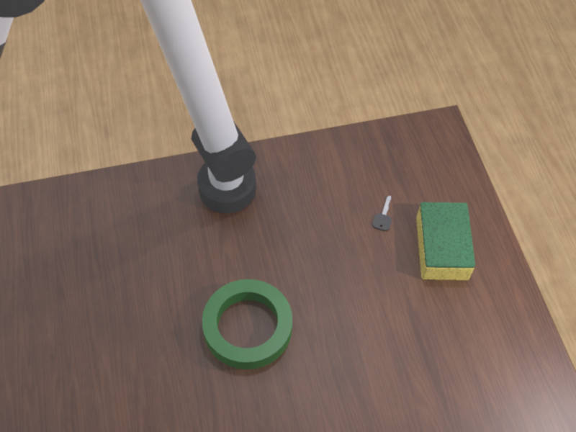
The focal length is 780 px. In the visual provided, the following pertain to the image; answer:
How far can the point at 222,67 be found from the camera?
2137 millimetres

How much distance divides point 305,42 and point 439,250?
1307 mm

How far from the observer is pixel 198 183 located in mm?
1064

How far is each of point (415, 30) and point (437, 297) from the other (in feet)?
4.499

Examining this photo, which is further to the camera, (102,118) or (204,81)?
(102,118)

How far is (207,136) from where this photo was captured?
37.29 inches

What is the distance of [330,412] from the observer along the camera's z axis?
0.930 meters

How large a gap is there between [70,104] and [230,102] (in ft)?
1.382

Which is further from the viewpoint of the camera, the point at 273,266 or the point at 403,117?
the point at 403,117

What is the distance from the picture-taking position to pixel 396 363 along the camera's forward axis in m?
0.964

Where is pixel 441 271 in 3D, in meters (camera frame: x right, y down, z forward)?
(0.198, 0.072, 1.005)

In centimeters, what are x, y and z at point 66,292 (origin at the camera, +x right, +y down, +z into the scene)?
(-28.6, 9.9, 101.0)

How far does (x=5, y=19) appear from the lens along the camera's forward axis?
65.3 centimetres

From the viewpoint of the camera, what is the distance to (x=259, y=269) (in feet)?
3.381

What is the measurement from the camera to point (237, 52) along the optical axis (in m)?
2.167

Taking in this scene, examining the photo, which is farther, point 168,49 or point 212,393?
point 212,393

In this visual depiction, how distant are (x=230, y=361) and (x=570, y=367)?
16.45 inches
